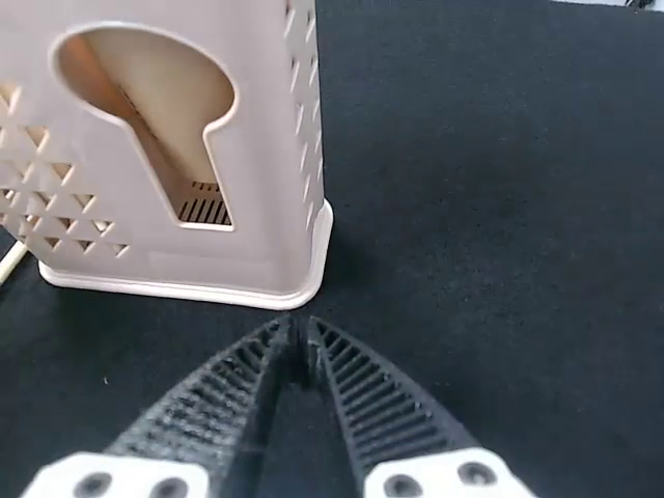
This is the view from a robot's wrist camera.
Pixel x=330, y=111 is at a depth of 29.4 cm.
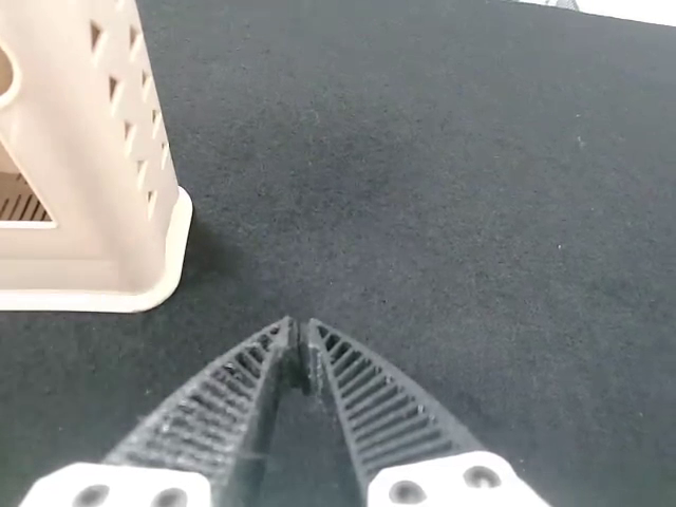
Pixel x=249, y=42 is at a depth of 31.3 cm.
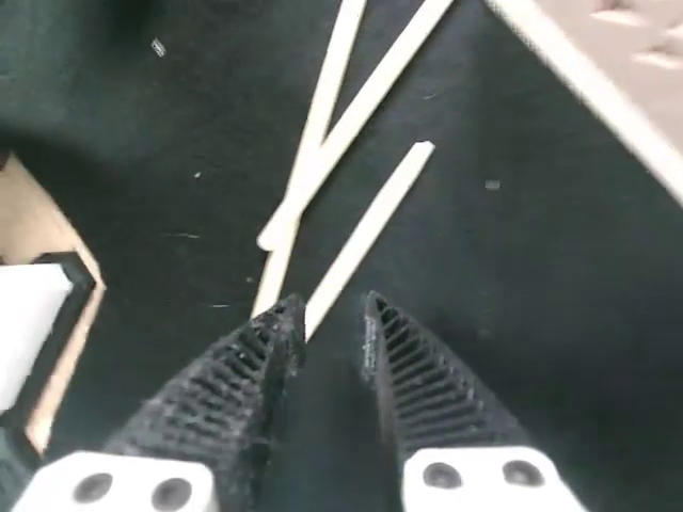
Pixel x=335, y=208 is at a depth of 16.5 cm.
